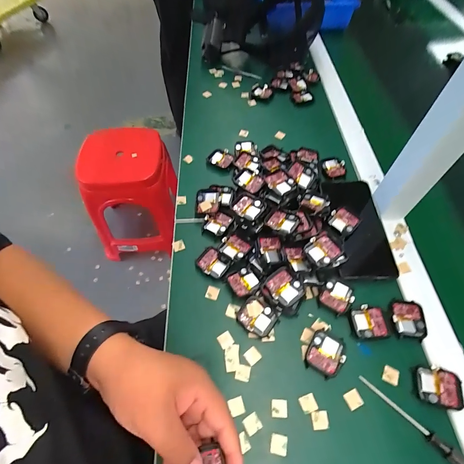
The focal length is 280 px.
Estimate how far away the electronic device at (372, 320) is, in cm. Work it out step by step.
Endpoints: (350, 322), (386, 322)
Physical size ≈ 4.2 cm
Size in the image = 386 − 350 = 36 px
Depth = focal length × physical size ÷ size in the image = 280 × 4.2 ÷ 36 = 32.7 cm
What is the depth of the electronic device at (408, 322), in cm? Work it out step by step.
Endpoints: (408, 301), (408, 338)
Physical size ≈ 4.3 cm
Size in the image = 338 − 301 = 37 px
Depth = focal length × physical size ÷ size in the image = 280 × 4.3 ÷ 37 = 32.5 cm
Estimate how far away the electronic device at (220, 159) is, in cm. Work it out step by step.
Endpoints: (206, 159), (233, 159)
Physical size ≈ 4.7 cm
Size in the image = 233 − 206 = 27 px
Depth = focal length × physical size ÷ size in the image = 280 × 4.7 ÷ 27 = 48.7 cm
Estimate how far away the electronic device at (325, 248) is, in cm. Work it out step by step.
Endpoints: (313, 237), (334, 267)
Physical size ≈ 4.7 cm
Size in the image = √((334 − 313)² + (267 − 237)²) = 37 px
Depth = focal length × physical size ÷ size in the image = 280 × 4.7 ÷ 37 = 35.6 cm
